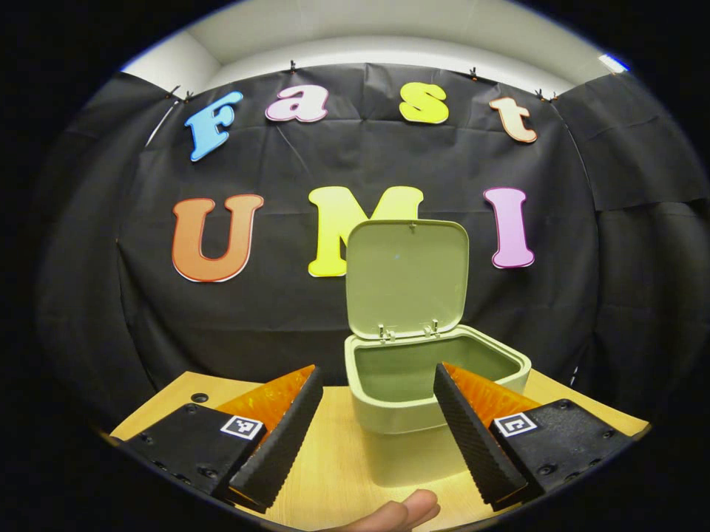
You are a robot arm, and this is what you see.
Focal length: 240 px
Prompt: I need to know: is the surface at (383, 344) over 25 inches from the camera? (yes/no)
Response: no

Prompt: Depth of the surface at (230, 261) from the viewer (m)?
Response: Estimated at 0.608 meters.

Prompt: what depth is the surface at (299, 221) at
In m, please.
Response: The camera is 0.650 meters from the surface at (299, 221).

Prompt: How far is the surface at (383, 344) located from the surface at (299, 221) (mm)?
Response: Straight line: 471 millimeters.

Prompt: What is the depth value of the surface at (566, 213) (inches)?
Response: Somewhere near 23.5 inches.

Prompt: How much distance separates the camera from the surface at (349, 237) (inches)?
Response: Depth: 12.5 inches.

